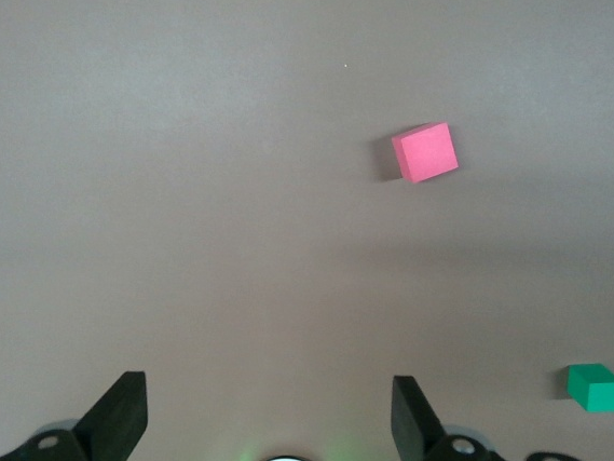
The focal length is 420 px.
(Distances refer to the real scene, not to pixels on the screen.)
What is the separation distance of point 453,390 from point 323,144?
0.446 meters

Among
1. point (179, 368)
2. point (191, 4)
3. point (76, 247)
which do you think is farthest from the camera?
point (179, 368)

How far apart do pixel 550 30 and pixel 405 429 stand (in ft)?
1.961

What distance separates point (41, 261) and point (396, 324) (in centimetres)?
56.0

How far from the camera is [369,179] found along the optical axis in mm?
598

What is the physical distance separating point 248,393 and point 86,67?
546 mm

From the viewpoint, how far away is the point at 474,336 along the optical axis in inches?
25.72

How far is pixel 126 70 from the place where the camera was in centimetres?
56.6

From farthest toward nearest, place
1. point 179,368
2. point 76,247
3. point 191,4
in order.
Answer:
point 179,368, point 76,247, point 191,4

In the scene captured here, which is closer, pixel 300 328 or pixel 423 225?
pixel 423 225

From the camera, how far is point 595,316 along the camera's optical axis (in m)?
0.643

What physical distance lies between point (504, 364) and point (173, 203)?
572mm

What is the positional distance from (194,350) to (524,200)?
0.549 metres

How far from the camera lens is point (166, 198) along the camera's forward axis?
1.992 ft

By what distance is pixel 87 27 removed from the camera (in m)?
0.554

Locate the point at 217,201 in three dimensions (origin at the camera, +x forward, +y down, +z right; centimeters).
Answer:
(60.8, -4.2, -13.1)

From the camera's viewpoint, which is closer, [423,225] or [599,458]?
[423,225]

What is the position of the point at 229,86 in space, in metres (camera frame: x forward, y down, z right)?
(0.570, -0.195, -0.106)

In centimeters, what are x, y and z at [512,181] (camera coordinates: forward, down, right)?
(59.6, -6.8, 28.9)

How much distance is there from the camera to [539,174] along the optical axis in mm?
593

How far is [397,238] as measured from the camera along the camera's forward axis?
61.7 centimetres

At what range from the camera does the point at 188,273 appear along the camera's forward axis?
2.081 feet
